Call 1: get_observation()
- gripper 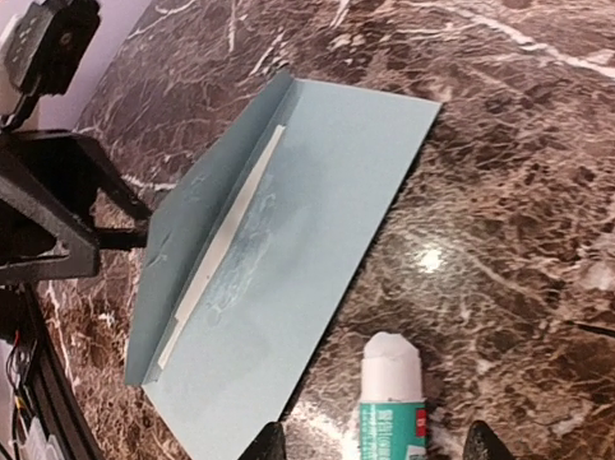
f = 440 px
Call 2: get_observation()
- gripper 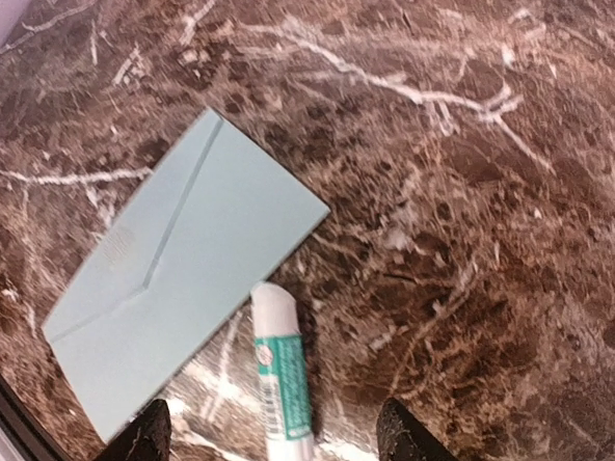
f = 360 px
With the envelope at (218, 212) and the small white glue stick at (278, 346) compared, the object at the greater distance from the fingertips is the envelope.
